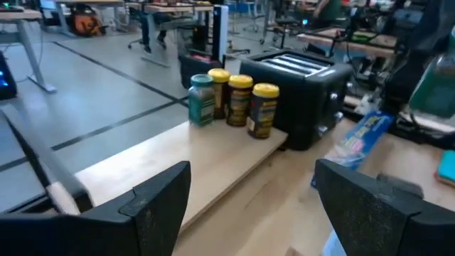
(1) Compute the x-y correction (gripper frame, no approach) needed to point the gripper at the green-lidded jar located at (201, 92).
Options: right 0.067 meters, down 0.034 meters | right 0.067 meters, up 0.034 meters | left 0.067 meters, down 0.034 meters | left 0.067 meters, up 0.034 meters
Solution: left 0.067 meters, down 0.034 meters
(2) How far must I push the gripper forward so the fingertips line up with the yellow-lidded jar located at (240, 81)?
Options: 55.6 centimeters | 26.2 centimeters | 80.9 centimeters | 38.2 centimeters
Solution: 38.2 centimeters
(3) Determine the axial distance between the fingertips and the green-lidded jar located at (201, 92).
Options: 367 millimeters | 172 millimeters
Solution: 367 millimeters
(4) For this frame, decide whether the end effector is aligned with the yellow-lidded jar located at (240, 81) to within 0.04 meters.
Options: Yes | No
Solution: Yes
